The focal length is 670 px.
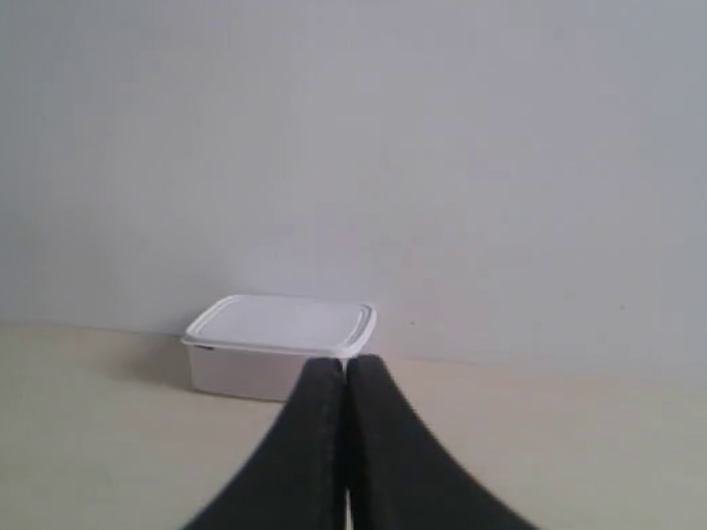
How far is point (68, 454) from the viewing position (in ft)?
1.941

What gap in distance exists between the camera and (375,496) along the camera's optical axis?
7.8 centimetres

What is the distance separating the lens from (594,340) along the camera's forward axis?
2.327 feet

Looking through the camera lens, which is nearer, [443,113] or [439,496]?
[439,496]

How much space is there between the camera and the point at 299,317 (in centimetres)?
72.1

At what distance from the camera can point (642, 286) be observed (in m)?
0.679

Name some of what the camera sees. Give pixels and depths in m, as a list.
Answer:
- container (275,345): 0.658 m
- wall (336,98): 0.685 m

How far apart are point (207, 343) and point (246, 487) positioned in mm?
610

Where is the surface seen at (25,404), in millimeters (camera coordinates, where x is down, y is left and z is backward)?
(138, 326, -673)

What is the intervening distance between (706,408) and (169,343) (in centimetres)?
57.3

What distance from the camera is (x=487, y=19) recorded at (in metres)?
0.628

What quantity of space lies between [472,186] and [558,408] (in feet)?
0.754

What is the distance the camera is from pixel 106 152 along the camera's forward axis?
0.764 meters

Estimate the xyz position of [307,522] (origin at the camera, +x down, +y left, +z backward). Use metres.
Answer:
(0.026, 0.005, -0.071)

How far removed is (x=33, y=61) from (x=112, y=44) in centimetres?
10.5

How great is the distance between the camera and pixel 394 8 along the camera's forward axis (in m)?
0.643

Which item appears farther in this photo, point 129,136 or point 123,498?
point 129,136

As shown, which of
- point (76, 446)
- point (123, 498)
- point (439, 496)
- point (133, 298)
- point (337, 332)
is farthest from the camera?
point (133, 298)
